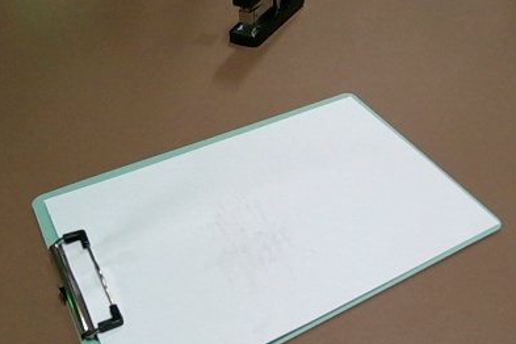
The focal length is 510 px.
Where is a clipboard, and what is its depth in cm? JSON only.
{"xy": [204, 252], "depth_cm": 37.1}
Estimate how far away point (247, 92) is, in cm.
51.8
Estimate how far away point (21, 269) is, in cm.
36.0
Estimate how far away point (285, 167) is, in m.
0.438
